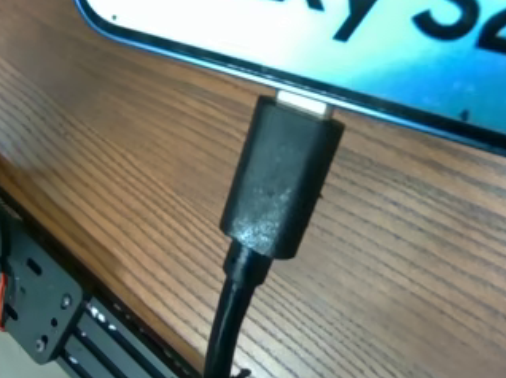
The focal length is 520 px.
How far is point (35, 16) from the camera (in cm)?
38.0
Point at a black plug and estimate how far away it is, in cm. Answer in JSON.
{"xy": [293, 138], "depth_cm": 7.3}
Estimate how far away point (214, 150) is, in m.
0.318
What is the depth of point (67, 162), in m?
0.371
